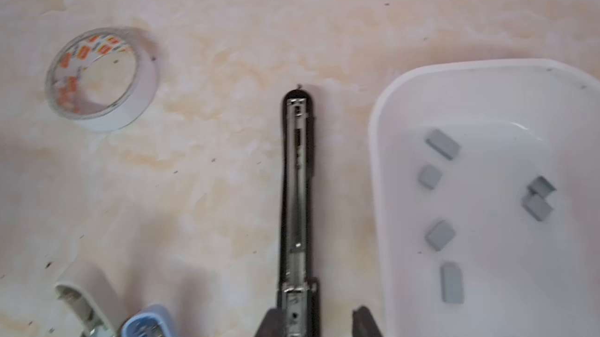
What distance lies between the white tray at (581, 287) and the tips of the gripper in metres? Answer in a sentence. Distance is 0.229m.
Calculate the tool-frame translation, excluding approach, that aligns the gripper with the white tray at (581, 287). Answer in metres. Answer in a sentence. Go 0.188m right and 0.094m down.
